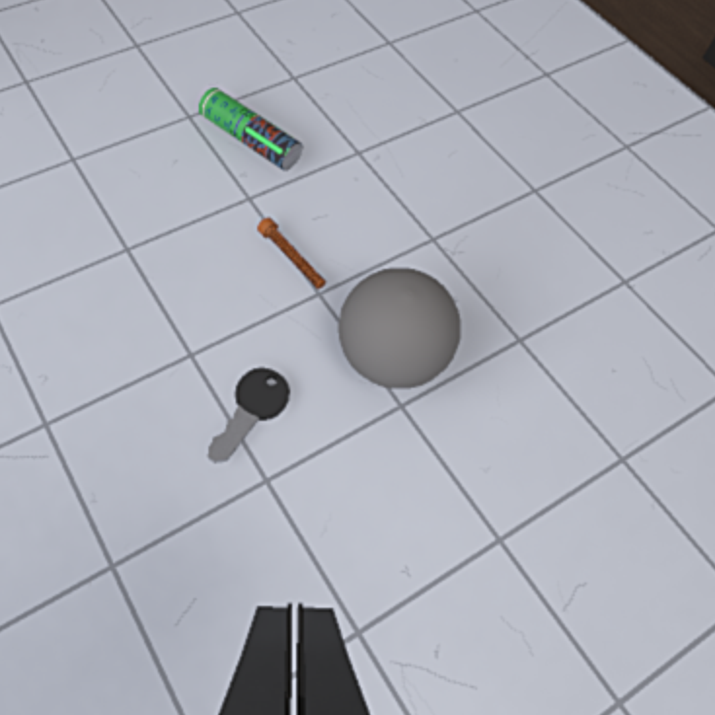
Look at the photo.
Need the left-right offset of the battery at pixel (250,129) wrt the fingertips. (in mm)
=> left: 19 millimetres
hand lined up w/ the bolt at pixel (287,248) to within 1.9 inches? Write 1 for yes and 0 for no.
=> 0
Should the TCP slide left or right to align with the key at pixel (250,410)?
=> left
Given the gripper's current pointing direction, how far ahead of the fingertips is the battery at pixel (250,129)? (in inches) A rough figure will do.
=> 8 inches
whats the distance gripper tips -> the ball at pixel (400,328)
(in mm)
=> 123 millimetres
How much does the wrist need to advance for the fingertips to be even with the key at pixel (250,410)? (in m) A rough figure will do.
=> 0.13 metres
